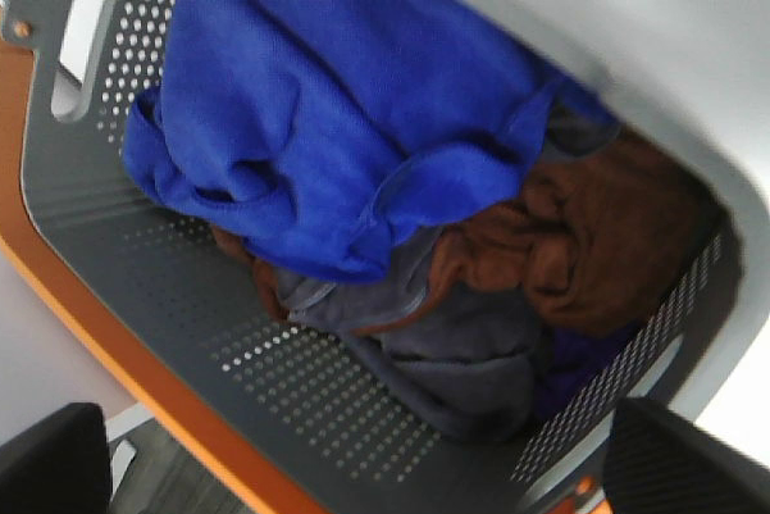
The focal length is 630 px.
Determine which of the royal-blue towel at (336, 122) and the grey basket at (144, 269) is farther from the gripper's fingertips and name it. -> the grey basket
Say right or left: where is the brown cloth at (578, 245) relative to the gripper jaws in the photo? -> right
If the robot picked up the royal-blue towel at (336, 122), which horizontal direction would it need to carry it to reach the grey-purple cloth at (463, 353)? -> right
